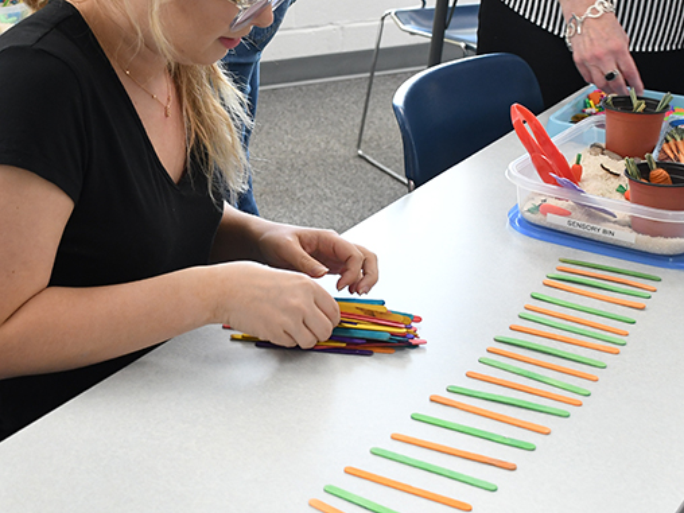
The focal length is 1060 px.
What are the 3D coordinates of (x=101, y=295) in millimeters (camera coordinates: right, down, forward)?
(-228, 37, 989)

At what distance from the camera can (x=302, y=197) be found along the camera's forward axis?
3270 millimetres

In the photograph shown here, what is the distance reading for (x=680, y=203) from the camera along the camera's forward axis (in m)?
1.29

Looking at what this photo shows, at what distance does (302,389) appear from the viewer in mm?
988

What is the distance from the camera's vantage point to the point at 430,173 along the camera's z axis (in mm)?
1725

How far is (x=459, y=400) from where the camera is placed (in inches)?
39.1

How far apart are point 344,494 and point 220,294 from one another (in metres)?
0.25

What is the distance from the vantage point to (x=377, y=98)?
431 cm

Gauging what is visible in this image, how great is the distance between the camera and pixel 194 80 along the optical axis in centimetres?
125

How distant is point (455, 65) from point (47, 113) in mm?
977

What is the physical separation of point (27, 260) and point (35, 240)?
19 mm

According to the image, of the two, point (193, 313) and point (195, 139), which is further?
point (195, 139)

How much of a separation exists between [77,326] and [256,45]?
3.63 ft

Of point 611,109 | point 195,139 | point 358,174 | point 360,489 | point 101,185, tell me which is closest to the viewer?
point 360,489

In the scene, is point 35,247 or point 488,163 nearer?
point 35,247

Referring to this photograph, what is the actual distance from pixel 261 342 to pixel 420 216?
41 centimetres

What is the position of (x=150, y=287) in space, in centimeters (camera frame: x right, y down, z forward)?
(-18, 3, 100)

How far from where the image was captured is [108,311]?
981 millimetres

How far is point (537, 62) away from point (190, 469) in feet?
4.19

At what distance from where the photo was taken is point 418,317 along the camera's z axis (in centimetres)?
114

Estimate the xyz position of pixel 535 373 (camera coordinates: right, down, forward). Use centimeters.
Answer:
(19, 11, 105)

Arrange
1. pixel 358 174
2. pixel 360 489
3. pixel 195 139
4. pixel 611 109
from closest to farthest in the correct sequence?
pixel 360 489, pixel 195 139, pixel 611 109, pixel 358 174
